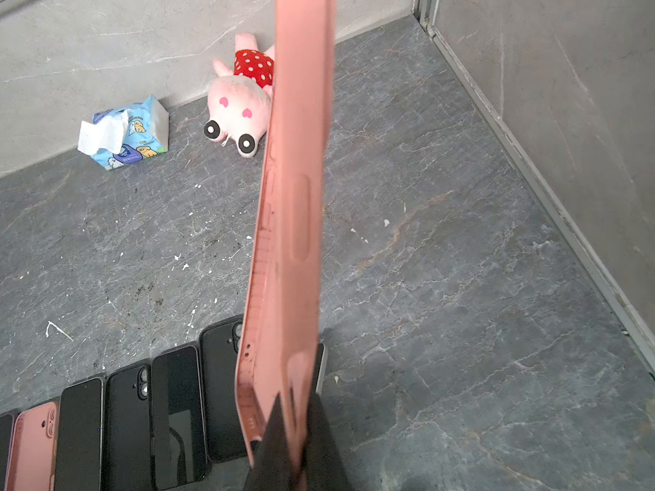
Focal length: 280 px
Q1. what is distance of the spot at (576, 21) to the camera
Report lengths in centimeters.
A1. 34.8

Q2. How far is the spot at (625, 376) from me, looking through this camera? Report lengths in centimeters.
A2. 31.4

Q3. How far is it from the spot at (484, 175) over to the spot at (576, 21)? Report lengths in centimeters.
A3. 17.0

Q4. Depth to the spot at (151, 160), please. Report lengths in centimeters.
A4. 51.6

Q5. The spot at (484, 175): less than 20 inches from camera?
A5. Yes.

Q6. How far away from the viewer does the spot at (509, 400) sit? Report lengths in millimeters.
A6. 315

